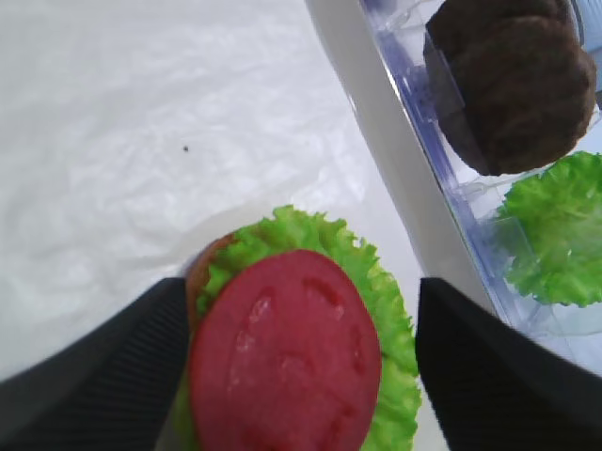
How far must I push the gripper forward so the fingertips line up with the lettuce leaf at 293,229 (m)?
0.066m.
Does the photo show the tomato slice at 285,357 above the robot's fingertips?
Nope.
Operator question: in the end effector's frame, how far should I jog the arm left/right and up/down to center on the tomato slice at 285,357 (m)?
Left 0.007m and down 0.040m.
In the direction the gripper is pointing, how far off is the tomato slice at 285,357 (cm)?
3.0cm.
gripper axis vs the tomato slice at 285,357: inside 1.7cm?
Nope.
